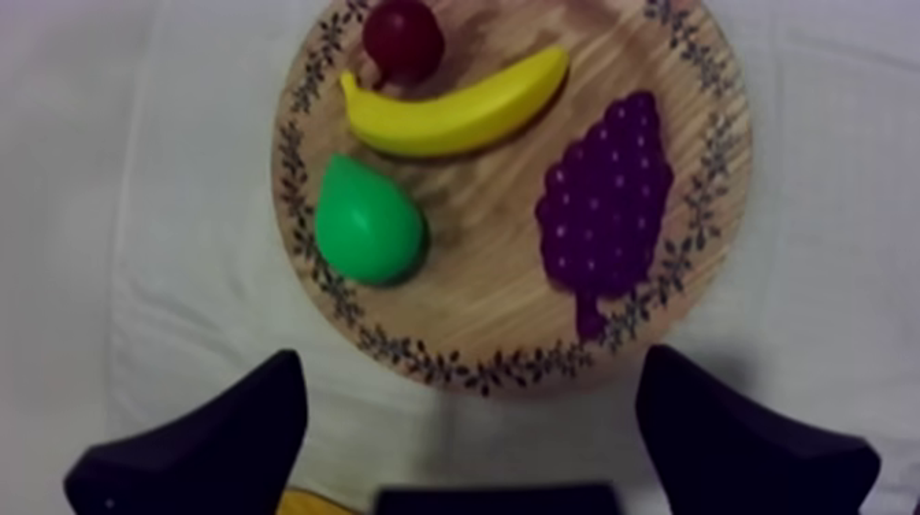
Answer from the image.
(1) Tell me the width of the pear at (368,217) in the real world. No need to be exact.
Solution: About 7 cm.
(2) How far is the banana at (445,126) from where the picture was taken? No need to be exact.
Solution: About 30 cm from the camera.
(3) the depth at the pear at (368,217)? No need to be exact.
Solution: The depth is 30 cm.
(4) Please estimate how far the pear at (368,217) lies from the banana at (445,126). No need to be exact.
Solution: Around 7 cm, point to point.
